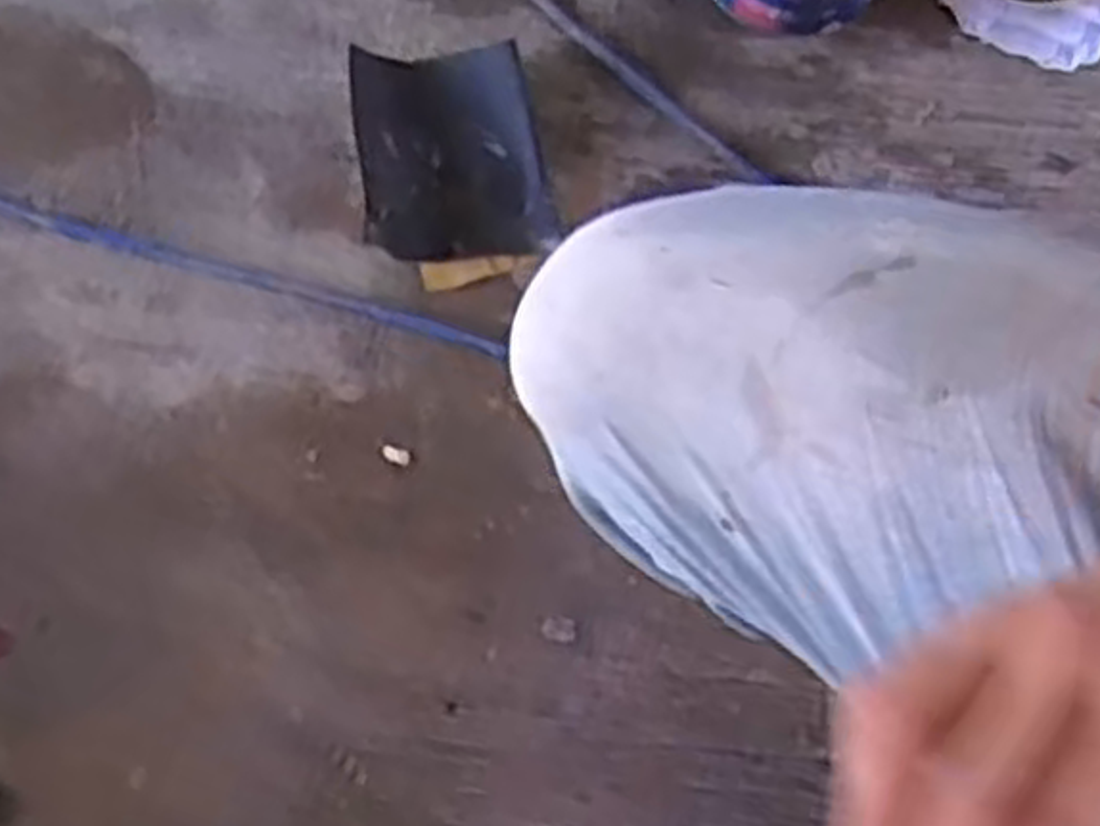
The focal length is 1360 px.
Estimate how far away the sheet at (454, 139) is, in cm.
85.1
